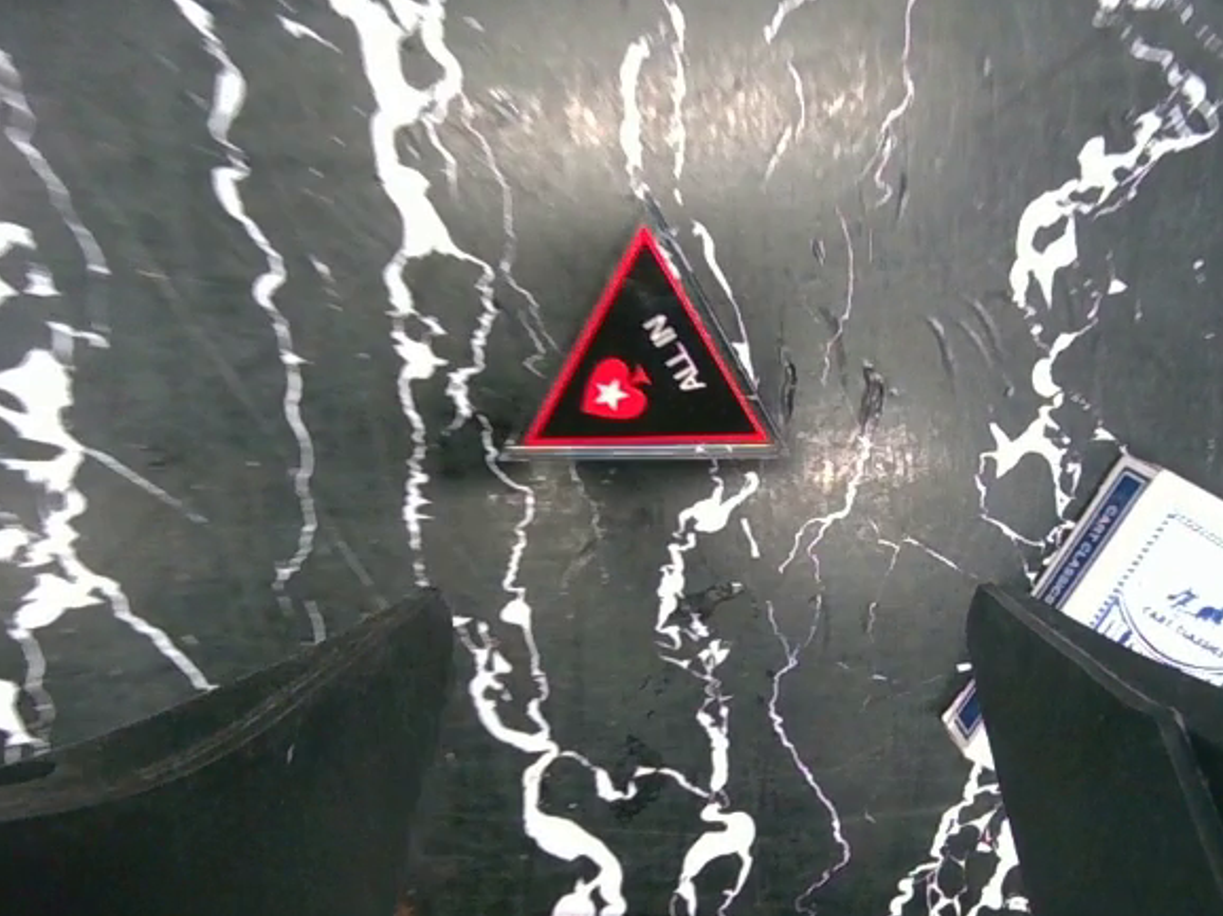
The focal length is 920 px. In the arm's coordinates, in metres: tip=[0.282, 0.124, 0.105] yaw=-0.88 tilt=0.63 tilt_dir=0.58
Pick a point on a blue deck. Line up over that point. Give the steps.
Blue deck: at (1202, 599)
Spot straight below the gripper: (686, 474)
Offset right in the picture ≈ 0.134 m
Offset up in the picture ≈ -0.034 m
Picture right, in the arm's axes = (cos(yaw), sin(yaw)) = (cos(-0.88), sin(-0.88)) = (0.637, -0.771)
Picture up, in the arm's axes = (-sin(yaw), cos(yaw)) = (0.771, 0.637)
Move = offset right × picture right + offset up × picture up = 0.134 × (0.637, -0.771) + (-0.034) × (0.771, 0.637) = (0.059, -0.125) m
Target = tip + move = (0.282, 0.124) + (0.059, -0.125) = (0.341, -0.001) m
Distance to move = √(0.059² + (-0.125)²) = 0.138 m
Already lined up (within 0.02 m)? 0.138 ≥ 0.02, so no
